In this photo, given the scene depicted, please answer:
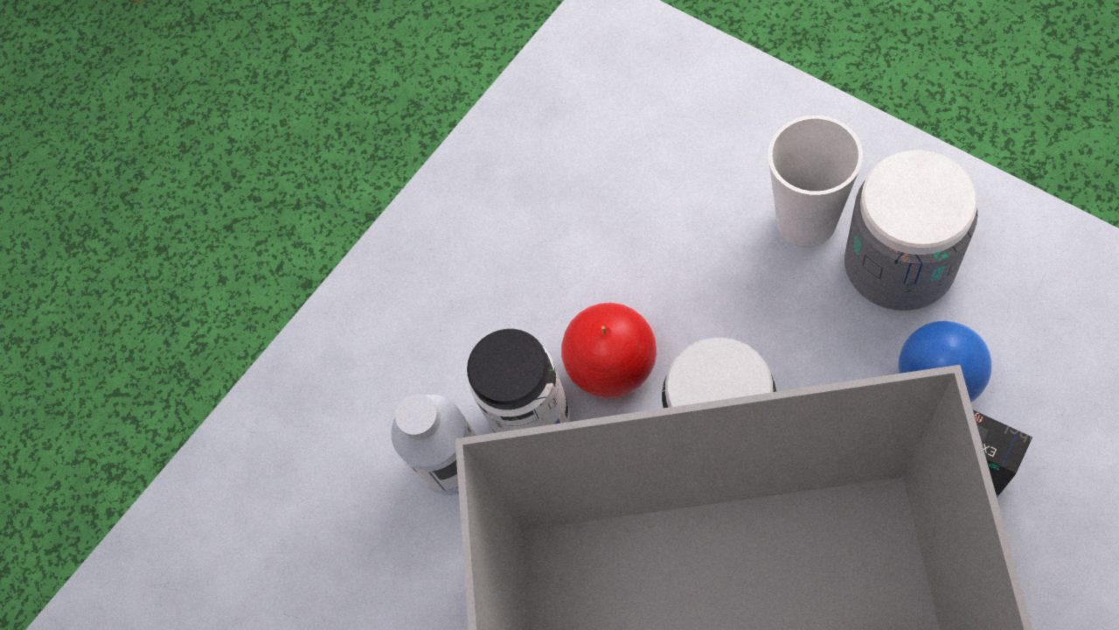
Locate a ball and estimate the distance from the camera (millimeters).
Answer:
(947, 352), 830 millimeters

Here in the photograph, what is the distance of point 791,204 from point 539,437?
313 millimetres

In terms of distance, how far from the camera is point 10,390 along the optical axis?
169.6 centimetres

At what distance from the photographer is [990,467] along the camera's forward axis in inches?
31.24

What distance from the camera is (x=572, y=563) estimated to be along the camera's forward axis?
0.87m

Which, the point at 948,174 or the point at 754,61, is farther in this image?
the point at 754,61

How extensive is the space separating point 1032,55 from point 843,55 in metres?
0.27

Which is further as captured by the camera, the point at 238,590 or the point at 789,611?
the point at 238,590

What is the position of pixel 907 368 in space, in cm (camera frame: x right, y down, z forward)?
(25.7, 4.0, 85.0)

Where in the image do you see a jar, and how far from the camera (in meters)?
[910, 229], 0.826 meters

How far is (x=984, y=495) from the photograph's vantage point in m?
0.64

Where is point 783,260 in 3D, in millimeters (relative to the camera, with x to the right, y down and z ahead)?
(186, -45, 950)

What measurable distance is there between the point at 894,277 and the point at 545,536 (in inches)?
12.99

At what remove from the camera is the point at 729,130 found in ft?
3.31

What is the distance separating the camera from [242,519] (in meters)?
0.92

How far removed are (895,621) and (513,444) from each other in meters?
0.33

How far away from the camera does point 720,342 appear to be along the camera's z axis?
799 millimetres

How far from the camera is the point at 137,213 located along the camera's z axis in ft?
5.89

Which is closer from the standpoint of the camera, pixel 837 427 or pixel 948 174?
pixel 837 427
